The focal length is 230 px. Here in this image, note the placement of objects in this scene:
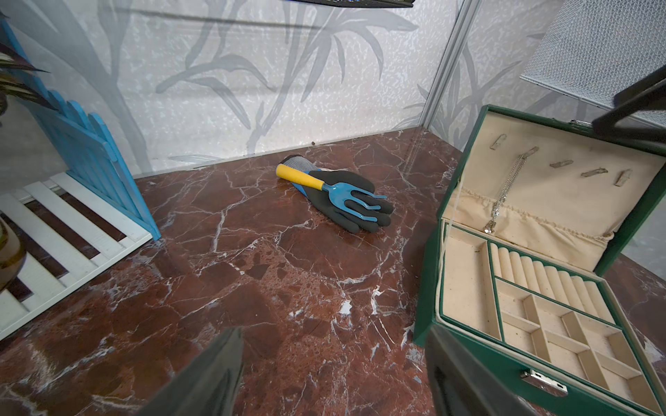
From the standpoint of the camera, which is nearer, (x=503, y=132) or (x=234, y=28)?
(x=503, y=132)

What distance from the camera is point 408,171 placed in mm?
570

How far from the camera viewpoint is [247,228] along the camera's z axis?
1.234ft

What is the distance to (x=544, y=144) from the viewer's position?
325 millimetres

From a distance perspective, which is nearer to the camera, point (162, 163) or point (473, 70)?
point (162, 163)

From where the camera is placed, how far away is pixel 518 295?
0.299m

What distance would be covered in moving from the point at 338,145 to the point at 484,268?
41.2 cm

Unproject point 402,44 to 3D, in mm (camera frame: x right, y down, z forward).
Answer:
(186, -399, 614)

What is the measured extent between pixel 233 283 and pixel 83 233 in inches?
8.19

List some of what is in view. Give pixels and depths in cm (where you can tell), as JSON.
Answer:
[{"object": "jewelry chain", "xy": [505, 190]}, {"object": "box", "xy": [496, 363], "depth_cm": 24.4}]

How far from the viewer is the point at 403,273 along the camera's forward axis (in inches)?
14.14

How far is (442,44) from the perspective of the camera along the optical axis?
2.245 feet

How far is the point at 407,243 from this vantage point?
0.402 metres

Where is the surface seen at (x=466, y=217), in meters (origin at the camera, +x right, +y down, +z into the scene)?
(0.217, 0.016, 0.376)

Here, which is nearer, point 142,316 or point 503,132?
point 142,316

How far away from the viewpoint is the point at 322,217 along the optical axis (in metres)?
0.417

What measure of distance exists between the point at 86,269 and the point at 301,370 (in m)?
0.277

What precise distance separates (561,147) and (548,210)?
0.085 meters
